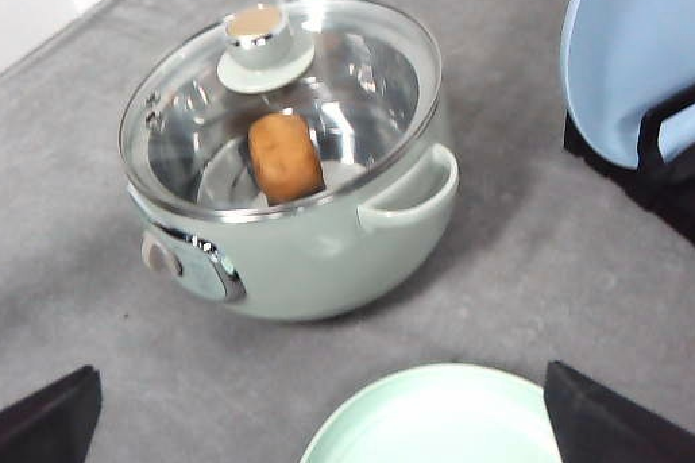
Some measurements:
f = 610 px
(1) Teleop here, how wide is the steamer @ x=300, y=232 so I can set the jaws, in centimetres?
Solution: 22.1
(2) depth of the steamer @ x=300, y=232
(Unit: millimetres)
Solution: 379
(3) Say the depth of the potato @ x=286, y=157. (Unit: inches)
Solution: 18.1
